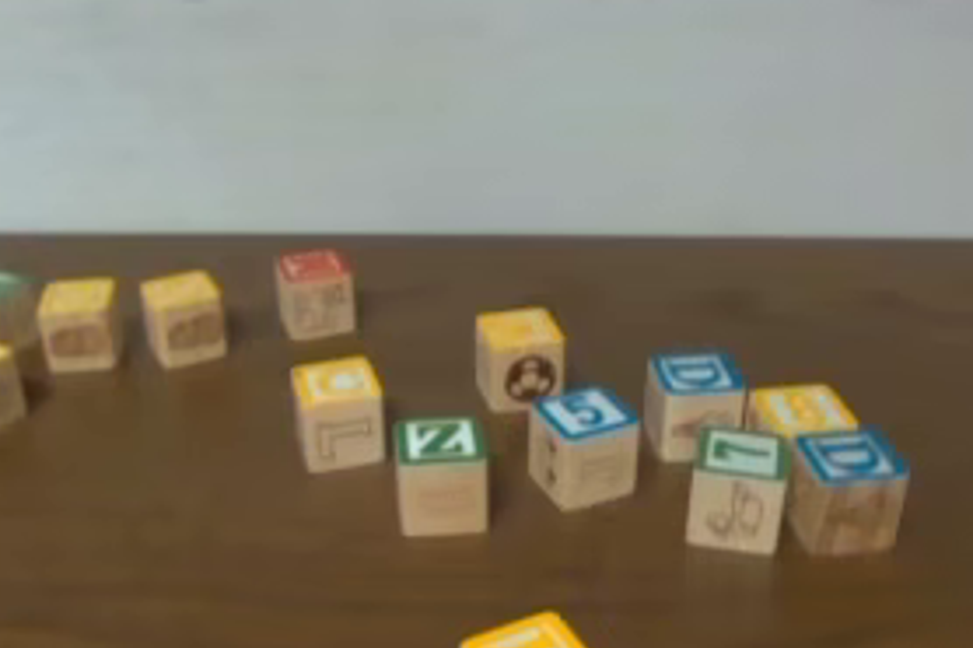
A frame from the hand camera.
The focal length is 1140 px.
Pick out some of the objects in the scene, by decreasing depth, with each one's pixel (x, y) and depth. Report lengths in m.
- wooden alphabet block: [313, 288], 0.509 m
- wooden alphabet block: [183, 313], 0.490 m
- wooden alphabet block: [78, 327], 0.488 m
- wooden alphabet block: [519, 355], 0.451 m
- wooden alphabet block: [341, 425], 0.422 m
- wooden alphabet block: [687, 394], 0.416 m
- wooden alphabet block: [586, 443], 0.393 m
- wooden alphabet block: [442, 488], 0.386 m
- wooden alphabet block: [740, 481], 0.372 m
- wooden alphabet block: [848, 488], 0.368 m

